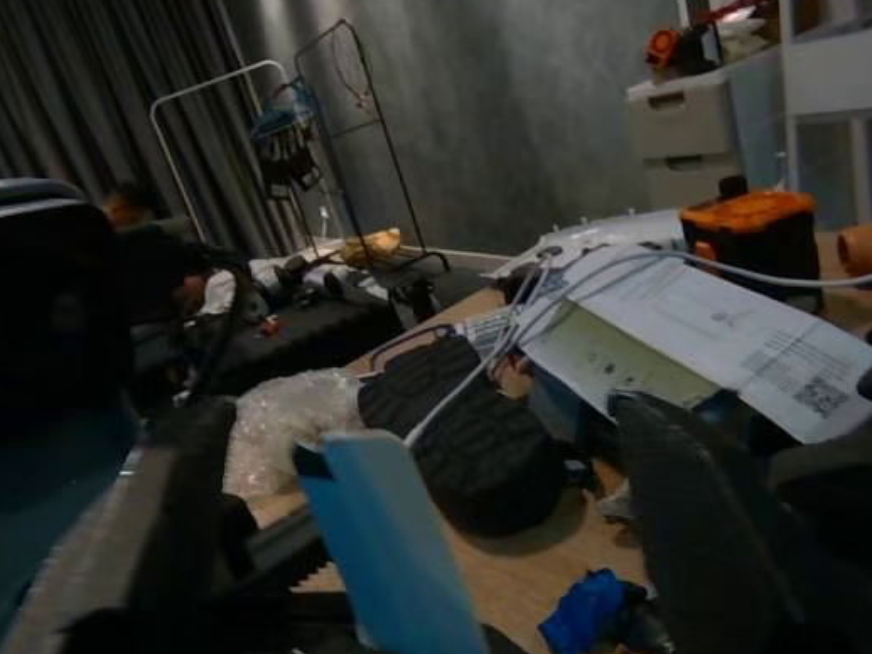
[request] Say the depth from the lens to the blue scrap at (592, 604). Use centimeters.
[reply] Roughly 31.3 cm
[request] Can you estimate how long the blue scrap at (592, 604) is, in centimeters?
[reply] Roughly 4.7 cm
